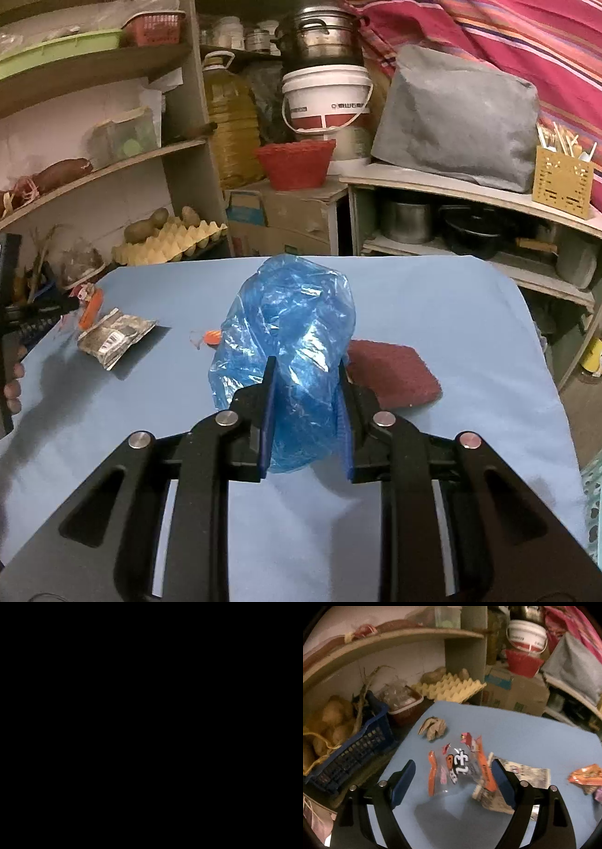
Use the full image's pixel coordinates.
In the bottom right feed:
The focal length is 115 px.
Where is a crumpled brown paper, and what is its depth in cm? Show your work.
Position in the image: (434, 728)
Edges: (422, 723), (443, 733)
Apparent size = sqrt((443 - 422)^2 + (733 - 723)^2) = 23 px
True size: about 4.5 cm
Distance = focal length * true size / apparent size = 115 * 4.5 / 23 = 22.5 cm
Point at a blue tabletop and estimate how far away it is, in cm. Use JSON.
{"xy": [527, 737], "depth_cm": 21.4}
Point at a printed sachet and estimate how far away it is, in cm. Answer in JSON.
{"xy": [532, 775], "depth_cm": 13.4}
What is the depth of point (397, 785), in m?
0.067
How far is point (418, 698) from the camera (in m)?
0.357
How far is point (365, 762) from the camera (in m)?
0.241
